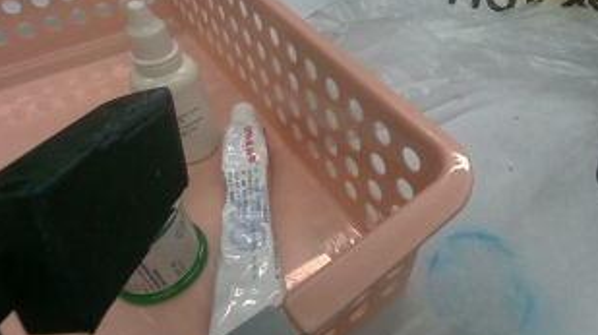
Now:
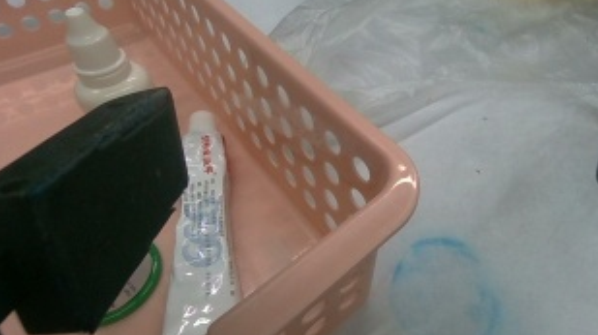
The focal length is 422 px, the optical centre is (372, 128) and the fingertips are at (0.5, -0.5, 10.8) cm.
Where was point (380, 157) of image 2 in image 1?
[433, 147]
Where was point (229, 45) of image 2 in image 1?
[277, 39]
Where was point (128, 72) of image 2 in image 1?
[180, 63]
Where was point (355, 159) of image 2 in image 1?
[405, 150]
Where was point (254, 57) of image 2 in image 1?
[303, 50]
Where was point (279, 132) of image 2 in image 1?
[324, 124]
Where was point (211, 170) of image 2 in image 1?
[254, 160]
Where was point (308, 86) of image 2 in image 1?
[360, 78]
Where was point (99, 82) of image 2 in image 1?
[153, 72]
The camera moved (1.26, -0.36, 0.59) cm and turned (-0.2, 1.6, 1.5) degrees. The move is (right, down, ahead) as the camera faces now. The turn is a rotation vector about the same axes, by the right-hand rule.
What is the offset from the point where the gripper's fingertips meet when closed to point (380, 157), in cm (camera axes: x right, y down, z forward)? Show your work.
In image 1: (433, 147)
Lens distortion: small
With the camera's turn undone = (433, 147) rotated by (0.2, -1.6, -1.5) degrees = (421, 144)
Disparity in x = 421 - 380 = 41 px
Pixels from centre = 421 - 372 = 49 px
Depth = (focal length * move right - pixels from centre * move ahead) / disparity = (422 * 1.26 - 49 * 0.59) / 41 = (531.72 - 28.91) / 41 = 502.81 / 41 = 12.3 cm
Right of the camera = (x - centre x) * depth / focal length = (380 - 372) * 12.3 / 422 = 0.2 cm
Down from the camera = (y - centre y) * depth / focal length = (157 - 128) * 12.3 / 422 = 0.8 cm
From the fingertips = (right, down, depth) - fingertips = (0.2, 0.8, 12.3) - (0.5, -0.5, 10.8) = (-0.3, 1.3, 1.5) cm
Is that point where the fingertips would close? maybe
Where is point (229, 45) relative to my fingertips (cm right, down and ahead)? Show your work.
In image 1: (277, 39)
Lens distortion: small
With the camera's turn undone = (277, 39) rotated by (0.2, -1.6, -1.5) degrees = (262, 40)
Disparity in x = 262 - 229 = 33 px
Pixels from centre = 262 - 372 = -110 px
Depth = (focal length * move right - pixels from centre * move ahead) / disparity = (422 * 1.26 - (-110) * 0.59) / 33 = (531.72 - (-64.9)) / 33 = 596.62 / 33 = 18.1 cm
Right of the camera = (x - centre x) * depth / focal length = (229 - 372) * 18.1 / 422 = -6.1 cm
Down from the camera = (y - centre y) * depth / focal length = (45 - 128) * 18.1 / 422 = -3.6 cm
From the fingertips = (right, down, depth) - fingertips = (-6.1, -3.6, 18.1) - (0.5, -0.5, 10.8) = (-6.6, -3.1, 7.3) cm
Is that point where the fingertips would close? no
